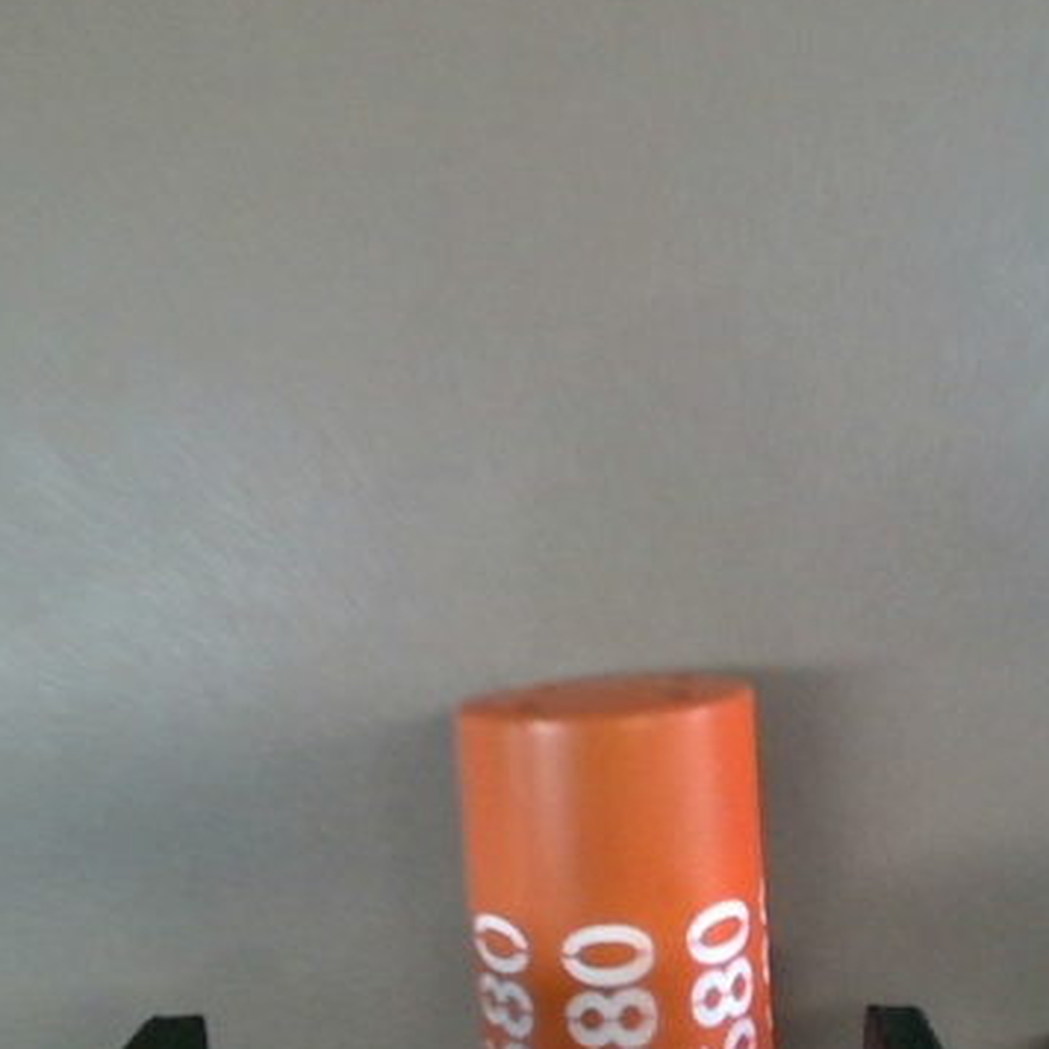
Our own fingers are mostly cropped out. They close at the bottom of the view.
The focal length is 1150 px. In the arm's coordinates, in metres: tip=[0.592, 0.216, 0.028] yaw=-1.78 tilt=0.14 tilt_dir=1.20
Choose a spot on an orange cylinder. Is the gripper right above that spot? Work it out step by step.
Orange cylinder: pixel (617, 997)
Going straight down, the gripper lands at: (541, 1039)
Offset right in the picture ≈ 0.012 m
Offset up in the picture ≈ 0.008 m
Picture right, in the arm's axes = (cos(yaw), sin(yaw)) = (cos(-1.78), sin(-1.78)) = (-0.208, -0.978)
Picture up, in the arm's axes = (-sin(yaw), cos(yaw)) = (0.978, -0.208)
Move = offset right × picture right + offset up × picture up = 0.012 × (-0.208, -0.978) + 0.008 × (0.978, -0.208) = (0.005, -0.013) m
Goal = tip + move = (0.592, 0.216) + (0.005, -0.013) = (0.597, 0.203) m
Distance to move = √(0.005² + (-0.013)²) = 0.014 m
Lined up (within 0.02 m)? 0.014 < 0.02, so yes
